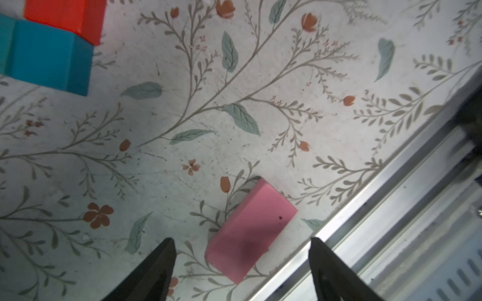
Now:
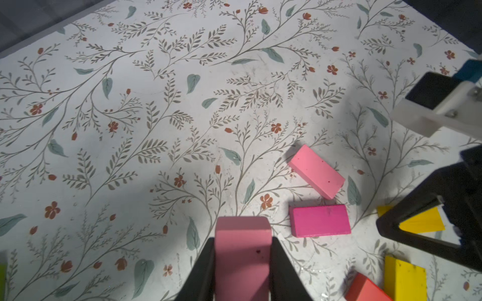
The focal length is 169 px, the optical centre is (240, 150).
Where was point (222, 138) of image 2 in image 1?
out of view
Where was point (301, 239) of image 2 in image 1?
out of view
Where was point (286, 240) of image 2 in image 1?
out of view
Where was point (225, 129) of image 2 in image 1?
out of view
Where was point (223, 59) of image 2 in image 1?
out of view
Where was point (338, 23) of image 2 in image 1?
out of view
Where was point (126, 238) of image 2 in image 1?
out of view
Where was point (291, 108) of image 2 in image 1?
out of view
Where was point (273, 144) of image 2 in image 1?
out of view
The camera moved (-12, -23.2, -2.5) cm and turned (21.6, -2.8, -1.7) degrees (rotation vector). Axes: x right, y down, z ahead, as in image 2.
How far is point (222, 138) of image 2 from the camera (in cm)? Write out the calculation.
Same point in image 1: out of view, so can't triangulate
Depth by eye ≈ 21.8 cm
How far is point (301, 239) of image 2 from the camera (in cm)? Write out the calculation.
Same point in image 1: out of view, so can't triangulate
Depth by eye ≈ 18.9 cm
